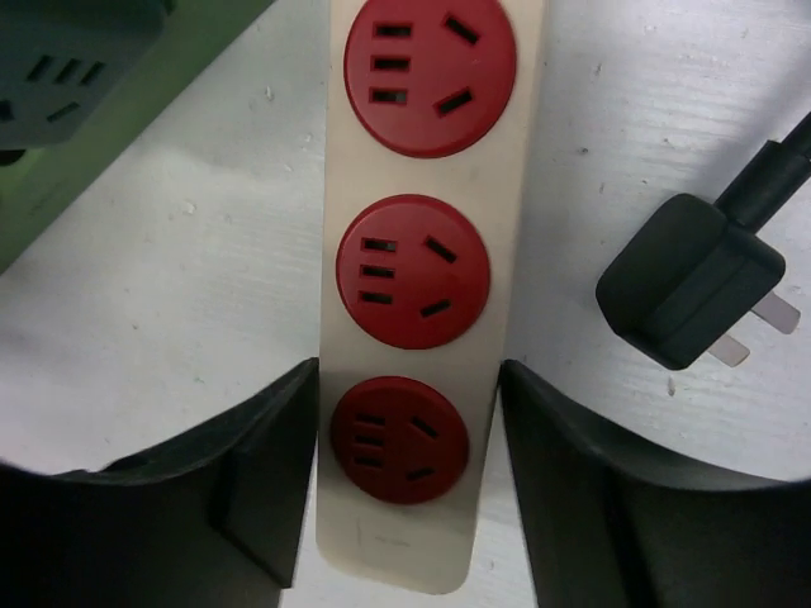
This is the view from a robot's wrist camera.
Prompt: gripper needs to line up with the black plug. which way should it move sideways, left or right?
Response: right

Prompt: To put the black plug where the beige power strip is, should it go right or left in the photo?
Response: left

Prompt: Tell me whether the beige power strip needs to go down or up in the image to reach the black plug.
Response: up

